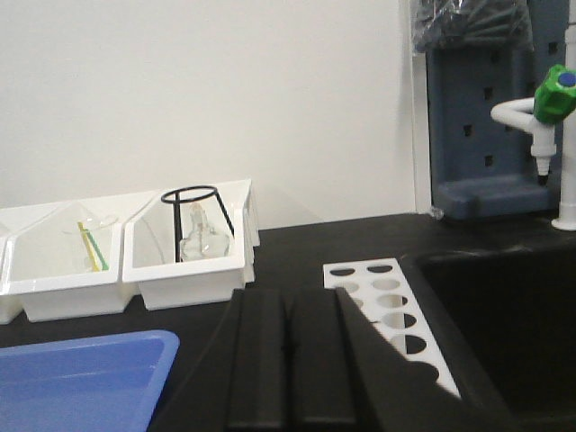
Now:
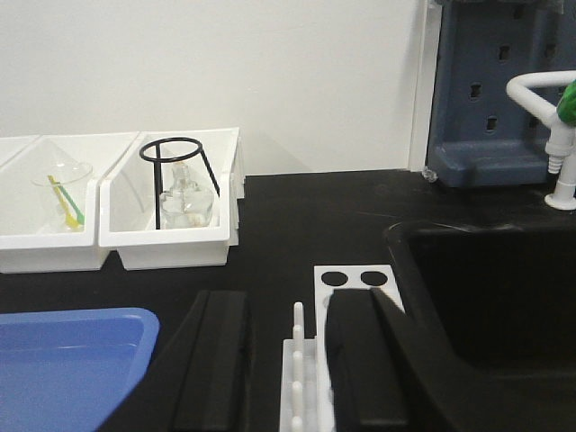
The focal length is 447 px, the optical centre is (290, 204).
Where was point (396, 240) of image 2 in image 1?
[408, 266]
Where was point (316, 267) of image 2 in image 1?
[325, 268]
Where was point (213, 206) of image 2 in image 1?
[229, 248]
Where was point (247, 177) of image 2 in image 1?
[261, 230]
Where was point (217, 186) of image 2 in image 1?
[231, 226]
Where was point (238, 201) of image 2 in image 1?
[254, 246]
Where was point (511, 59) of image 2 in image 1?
[496, 100]
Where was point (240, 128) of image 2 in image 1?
[252, 179]
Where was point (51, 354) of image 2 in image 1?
[75, 380]
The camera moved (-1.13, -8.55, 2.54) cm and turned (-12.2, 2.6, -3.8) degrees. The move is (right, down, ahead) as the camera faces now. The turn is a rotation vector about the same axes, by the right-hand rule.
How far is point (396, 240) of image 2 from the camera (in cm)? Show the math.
Match in image 1: (408, 266)
Lens distortion: small
With the camera's turn undone = (408, 266) rotated by (12.2, -2.6, 3.8) degrees = (384, 177)
Shift in y = 177 - 240 = -63 px
Pixels from centre = 177 - 204 = -27 px
Depth = (focal length × move down - pixels from centre × move ahead) / shift = (447 × (-8.55) - (-27) × 2.54) / (-63) = (-3821.85 - (-68.58)) / (-63) = -3753.27 / (-63) = 59.6 cm
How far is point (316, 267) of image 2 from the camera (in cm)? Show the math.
Match in image 1: (325, 268)
Lens distortion: small
With the camera's turn undone = (325, 268) rotated by (12.2, -2.6, 3.8) degrees = (303, 174)
Shift in y = 174 - 267 = -93 px
Pixels from centre = 174 - 204 = -30 px
Depth = (focal length × move down - pixels from centre × move ahead) / shift = (447 × (-8.55) - (-30) × 2.54) / (-93) = (-3821.85 - (-76.2)) / (-93) = -3745.65 / (-93) = 40.3 cm
